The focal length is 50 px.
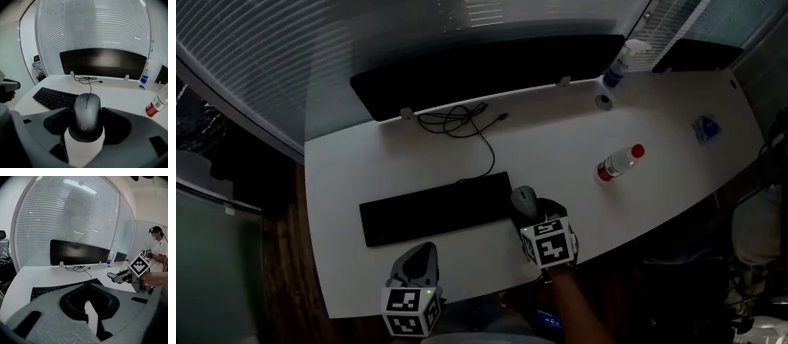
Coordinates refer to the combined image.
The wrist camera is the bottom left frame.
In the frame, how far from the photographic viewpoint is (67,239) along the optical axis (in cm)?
44.7

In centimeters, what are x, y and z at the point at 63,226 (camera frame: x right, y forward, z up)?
(-19.1, 37.9, 30.4)

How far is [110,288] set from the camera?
2.80 inches

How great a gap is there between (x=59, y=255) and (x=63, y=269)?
13.7 centimetres

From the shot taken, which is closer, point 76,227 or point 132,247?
point 76,227

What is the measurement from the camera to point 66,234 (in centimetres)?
42.5

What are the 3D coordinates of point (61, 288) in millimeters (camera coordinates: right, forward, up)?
(-125, 245, -156)

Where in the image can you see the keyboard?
[58,289]

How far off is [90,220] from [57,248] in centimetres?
45.3

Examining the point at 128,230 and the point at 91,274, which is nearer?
the point at 91,274

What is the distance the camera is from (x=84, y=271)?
1.643 ft

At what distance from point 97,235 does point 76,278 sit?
1.790 ft

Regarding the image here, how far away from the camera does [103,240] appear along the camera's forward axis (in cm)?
64.1

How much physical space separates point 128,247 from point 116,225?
3.237 ft

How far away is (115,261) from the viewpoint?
1002 millimetres

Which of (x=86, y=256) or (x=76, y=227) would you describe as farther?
(x=86, y=256)

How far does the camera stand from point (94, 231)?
20.82 inches

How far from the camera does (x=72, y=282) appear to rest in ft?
1.093
